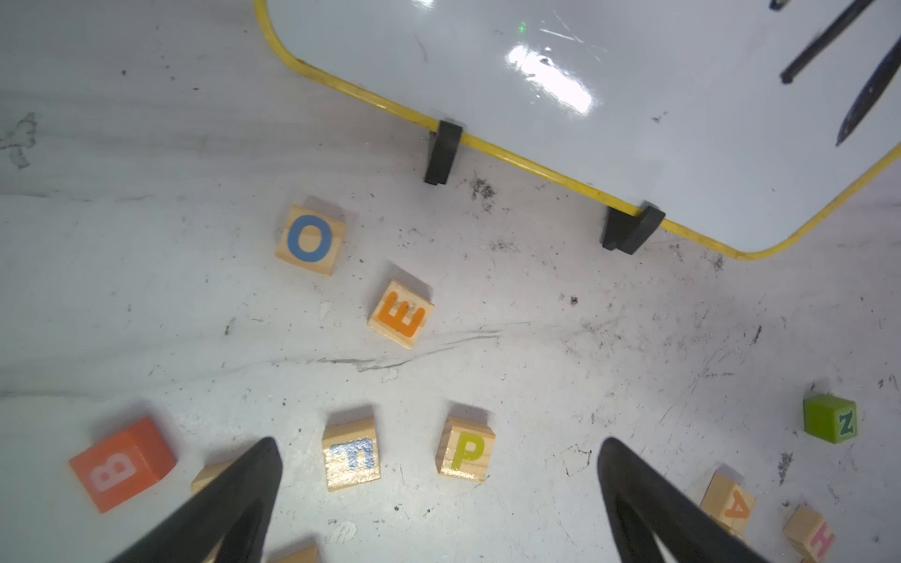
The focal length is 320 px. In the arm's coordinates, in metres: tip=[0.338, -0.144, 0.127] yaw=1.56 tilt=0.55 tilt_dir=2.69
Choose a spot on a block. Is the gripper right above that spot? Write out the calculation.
Block: at (731, 507)
Where the gripper would land: (399, 366)
Gap right in the image ≈ 0.260 m
Gap up in the image ≈ -0.115 m
Image right, in the arm's axes = (cos(yaw), sin(yaw)) = (cos(1.56), sin(1.56)) = (0.011, 1.000)
Image up, in the arm's axes = (-sin(yaw), cos(yaw)) = (-1.000, 0.011)
Move = gap right × image right + gap up × image up = 0.260 × (0.011, 1.000) + (-0.115) × (-1.000, 0.011) = (0.118, 0.259) m
Goal = tip + move = (0.338, -0.144) + (0.118, 0.259) = (0.456, 0.115) m
Length of the move = √(0.118² + 0.259²) = 0.285 m
Lined up (within 0.02 m)? 0.285 ≥ 0.02, so no
